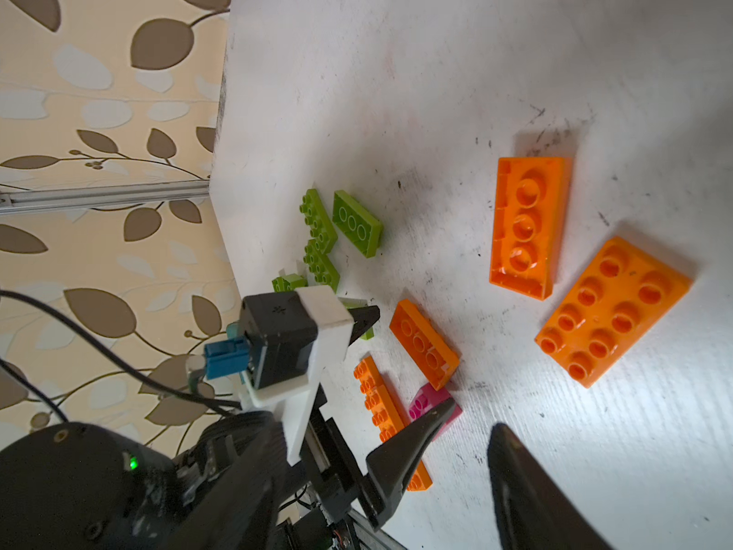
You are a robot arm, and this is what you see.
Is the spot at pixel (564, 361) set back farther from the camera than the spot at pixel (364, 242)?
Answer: No
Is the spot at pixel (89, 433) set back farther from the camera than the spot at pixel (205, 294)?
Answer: No
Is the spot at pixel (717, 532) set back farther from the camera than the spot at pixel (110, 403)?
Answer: No
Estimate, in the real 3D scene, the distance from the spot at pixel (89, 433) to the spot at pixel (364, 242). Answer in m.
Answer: 0.194 m
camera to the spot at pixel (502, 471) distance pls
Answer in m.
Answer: 0.087 m
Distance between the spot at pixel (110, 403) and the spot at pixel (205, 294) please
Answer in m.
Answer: 0.298 m
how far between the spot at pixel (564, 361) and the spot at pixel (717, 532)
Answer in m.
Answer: 0.083 m
